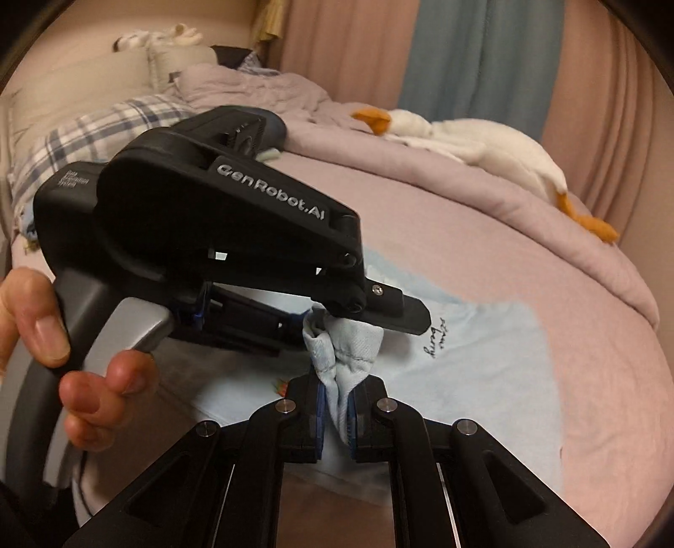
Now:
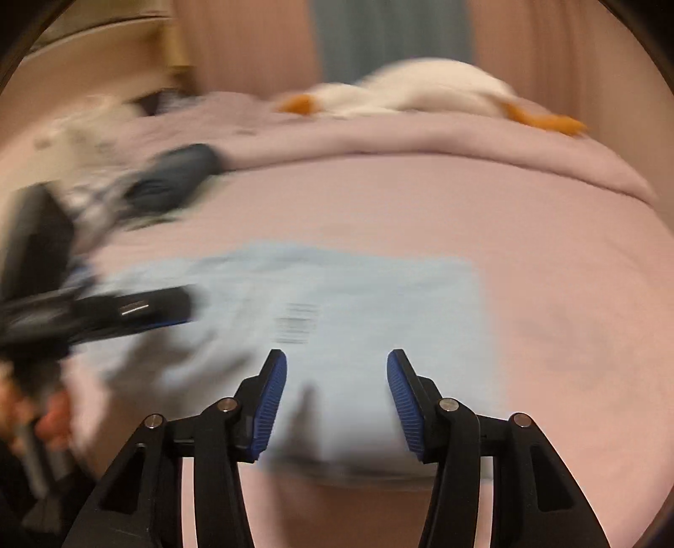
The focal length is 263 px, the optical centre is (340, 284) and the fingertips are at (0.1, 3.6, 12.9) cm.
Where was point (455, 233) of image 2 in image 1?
[497, 290]
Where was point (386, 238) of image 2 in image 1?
[441, 272]
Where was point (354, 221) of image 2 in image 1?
[412, 246]
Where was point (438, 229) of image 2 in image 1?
[484, 281]
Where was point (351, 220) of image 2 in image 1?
[410, 244]
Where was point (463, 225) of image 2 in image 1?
[504, 286]
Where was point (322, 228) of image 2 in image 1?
[383, 241]
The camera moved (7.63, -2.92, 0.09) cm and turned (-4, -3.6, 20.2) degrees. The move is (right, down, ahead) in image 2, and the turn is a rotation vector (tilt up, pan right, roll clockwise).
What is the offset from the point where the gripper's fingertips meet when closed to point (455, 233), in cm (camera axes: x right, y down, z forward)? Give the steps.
Match in image 1: (497, 290)
Lens distortion: too large to triangulate
Depth ≈ 29.4 cm
Right of the camera ≈ 14.0 cm
Down from the camera ≈ -6.1 cm
From the fingertips = (right, down, depth) - fingertips = (14.0, -6.1, 29.4) - (0.1, 3.6, 12.9) = (13.9, -9.7, 16.5) cm
Between the fingers? no
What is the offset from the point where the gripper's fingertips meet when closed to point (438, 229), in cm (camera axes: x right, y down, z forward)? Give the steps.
Match in image 1: (484, 281)
Lens distortion: too large to triangulate
Depth ≈ 30.6 cm
Right of the camera ≈ 12.3 cm
Down from the camera ≈ -6.8 cm
From the fingertips = (right, down, depth) - fingertips = (12.3, -6.8, 30.6) - (0.1, 3.6, 12.9) = (12.2, -10.4, 17.7) cm
Between the fingers? no
